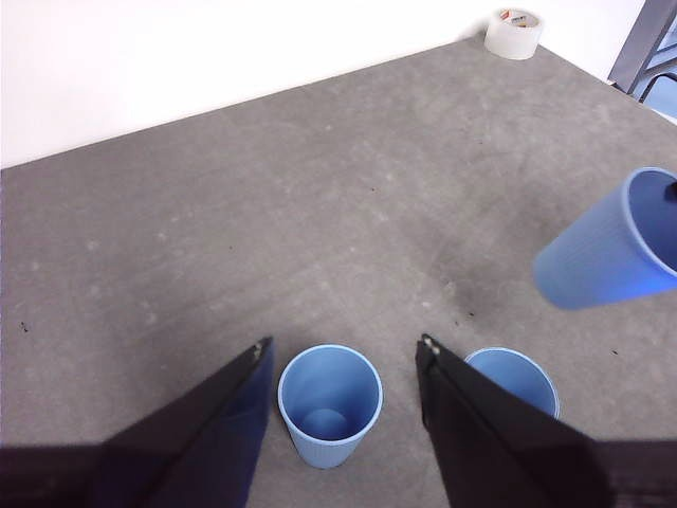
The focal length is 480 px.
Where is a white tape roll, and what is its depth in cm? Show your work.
Position in the image: (513, 32)
Edge pixels: (489, 26), (537, 41)
Size in pixels = sqrt((537 - 489)^2 + (41 - 26)^2) = 50 px
True size: about 10.3 cm
Depth = focal length * true size / size in pixels = 480 * 10.3 / 50 = 98.9 cm
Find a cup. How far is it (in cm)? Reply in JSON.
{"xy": [617, 254], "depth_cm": 36.9}
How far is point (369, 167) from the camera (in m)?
0.739
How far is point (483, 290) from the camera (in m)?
0.602
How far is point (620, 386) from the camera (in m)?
0.530
